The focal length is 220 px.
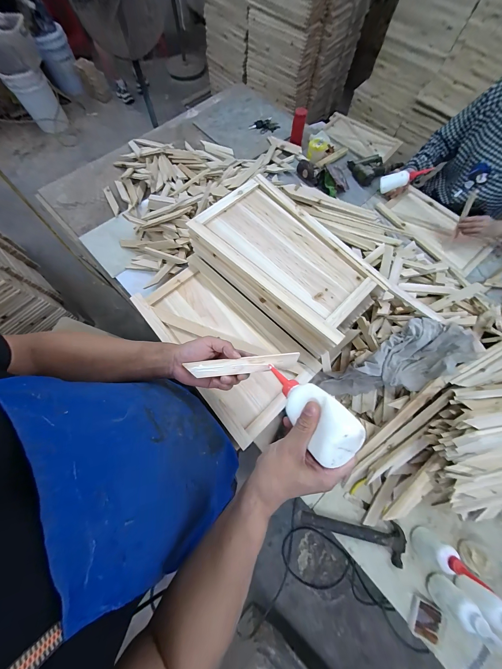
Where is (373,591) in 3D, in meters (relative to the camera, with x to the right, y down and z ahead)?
(0.579, 1.217, 1.053)

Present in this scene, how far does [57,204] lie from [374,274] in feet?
4.19

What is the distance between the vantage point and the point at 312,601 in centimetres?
104.4

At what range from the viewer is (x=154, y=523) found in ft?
0.79

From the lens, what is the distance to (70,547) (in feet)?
0.53

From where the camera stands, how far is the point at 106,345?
381 millimetres

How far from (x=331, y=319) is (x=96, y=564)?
468mm

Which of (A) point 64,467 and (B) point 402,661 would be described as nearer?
(A) point 64,467

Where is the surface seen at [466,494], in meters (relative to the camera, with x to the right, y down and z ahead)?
(0.519, 0.386, 0.536)

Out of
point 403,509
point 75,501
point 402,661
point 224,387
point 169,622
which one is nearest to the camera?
point 75,501

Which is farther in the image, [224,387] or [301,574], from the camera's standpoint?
[301,574]

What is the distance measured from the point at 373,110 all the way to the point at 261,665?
2.83 metres

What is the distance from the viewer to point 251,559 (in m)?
0.26

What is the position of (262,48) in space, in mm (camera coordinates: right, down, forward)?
(71, -1812, 1410)

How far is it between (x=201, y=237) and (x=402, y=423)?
718 millimetres

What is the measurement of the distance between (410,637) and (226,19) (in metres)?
3.58

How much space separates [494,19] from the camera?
1.10m

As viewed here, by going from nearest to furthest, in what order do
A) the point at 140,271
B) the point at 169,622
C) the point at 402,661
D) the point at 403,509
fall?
the point at 169,622 → the point at 403,509 → the point at 140,271 → the point at 402,661

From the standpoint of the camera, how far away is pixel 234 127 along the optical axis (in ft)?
3.68

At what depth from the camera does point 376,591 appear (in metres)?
1.05

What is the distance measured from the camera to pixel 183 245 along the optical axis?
77.6 cm

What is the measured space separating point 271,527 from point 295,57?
2680 millimetres
